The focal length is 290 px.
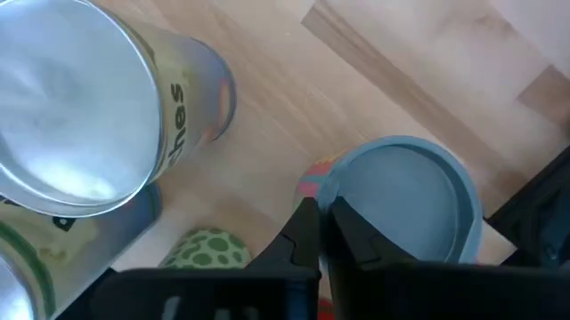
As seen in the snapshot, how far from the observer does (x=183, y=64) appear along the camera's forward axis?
104mm

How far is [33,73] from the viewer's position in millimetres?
83

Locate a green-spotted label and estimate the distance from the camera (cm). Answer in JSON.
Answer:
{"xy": [209, 249], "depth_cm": 18.3}

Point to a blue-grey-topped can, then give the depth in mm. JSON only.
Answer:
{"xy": [405, 209], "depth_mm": 117}

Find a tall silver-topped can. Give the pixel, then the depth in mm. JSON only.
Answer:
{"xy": [76, 110], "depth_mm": 86}

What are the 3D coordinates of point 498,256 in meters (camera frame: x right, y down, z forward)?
(0.142, 0.064, 0.193)

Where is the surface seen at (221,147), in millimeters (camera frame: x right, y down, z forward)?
(-42, -10, 186)

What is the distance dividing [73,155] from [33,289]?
5.9cm

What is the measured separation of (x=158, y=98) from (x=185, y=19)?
0.156 metres

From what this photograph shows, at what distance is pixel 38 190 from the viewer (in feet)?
0.304

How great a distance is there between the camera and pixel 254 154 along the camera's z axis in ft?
0.610

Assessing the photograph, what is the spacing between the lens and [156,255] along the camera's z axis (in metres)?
0.213

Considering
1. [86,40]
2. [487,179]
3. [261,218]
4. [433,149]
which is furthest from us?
[487,179]

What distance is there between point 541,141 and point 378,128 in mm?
120

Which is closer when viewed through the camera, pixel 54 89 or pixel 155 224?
pixel 54 89

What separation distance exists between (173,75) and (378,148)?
7.7 cm

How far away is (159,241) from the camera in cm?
20.9

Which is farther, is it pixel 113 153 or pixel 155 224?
pixel 155 224

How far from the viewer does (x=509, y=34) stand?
0.195m

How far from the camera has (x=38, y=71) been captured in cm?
8.3
